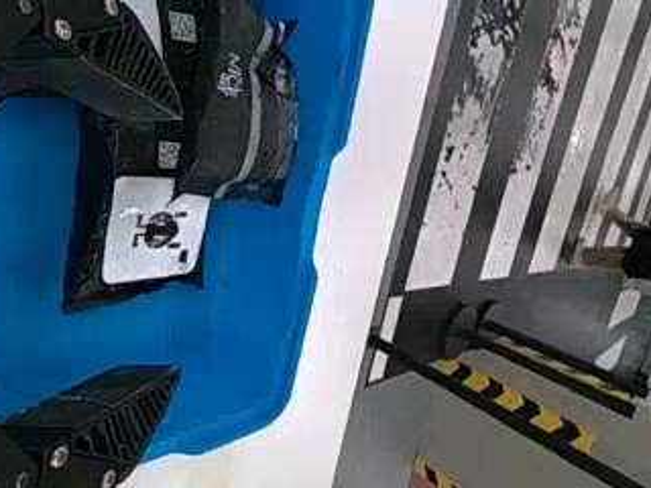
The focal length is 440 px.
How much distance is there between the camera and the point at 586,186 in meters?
3.34

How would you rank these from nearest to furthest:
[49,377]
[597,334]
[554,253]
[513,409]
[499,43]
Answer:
[49,377] → [499,43] → [513,409] → [554,253] → [597,334]

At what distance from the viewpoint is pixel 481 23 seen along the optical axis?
175.7cm

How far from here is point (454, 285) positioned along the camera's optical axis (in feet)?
7.53

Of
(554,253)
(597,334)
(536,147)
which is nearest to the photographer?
(536,147)

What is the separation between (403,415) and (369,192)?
7.045 ft

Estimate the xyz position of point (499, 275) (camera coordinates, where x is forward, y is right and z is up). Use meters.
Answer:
(2.660, 1.068, -0.194)

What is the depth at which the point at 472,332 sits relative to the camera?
239.8 cm

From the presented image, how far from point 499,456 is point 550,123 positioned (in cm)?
187.7

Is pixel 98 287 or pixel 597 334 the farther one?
pixel 597 334

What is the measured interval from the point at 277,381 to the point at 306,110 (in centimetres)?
19.0

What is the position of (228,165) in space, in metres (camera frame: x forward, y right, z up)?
(0.238, -0.052, 0.042)

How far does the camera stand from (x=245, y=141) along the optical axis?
0.24m

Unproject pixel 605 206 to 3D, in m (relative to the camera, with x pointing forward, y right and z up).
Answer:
(3.724, 2.437, 0.328)

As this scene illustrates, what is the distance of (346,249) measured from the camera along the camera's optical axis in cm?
44.0

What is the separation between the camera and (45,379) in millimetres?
278

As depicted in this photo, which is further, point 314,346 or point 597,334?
point 597,334

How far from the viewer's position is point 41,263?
256mm

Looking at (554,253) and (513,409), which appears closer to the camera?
(513,409)

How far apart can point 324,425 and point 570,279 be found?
12.886ft

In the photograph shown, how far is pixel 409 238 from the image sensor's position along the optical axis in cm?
187.3

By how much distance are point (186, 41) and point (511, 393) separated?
2408 mm

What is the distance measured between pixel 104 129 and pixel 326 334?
303 millimetres
